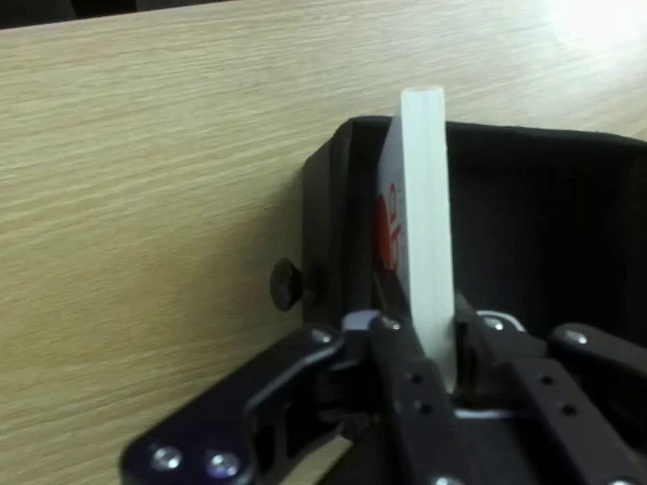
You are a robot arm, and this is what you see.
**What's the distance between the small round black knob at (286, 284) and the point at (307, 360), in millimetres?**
Around 103 mm.

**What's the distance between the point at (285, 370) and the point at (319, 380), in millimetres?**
Around 11 mm.

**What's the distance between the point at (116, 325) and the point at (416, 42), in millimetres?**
Around 224 mm.

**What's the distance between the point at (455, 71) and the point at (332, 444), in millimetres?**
Around 221 mm.

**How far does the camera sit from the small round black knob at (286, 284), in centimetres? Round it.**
The depth is 21 cm.

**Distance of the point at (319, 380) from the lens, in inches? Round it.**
I'd say 4 in.

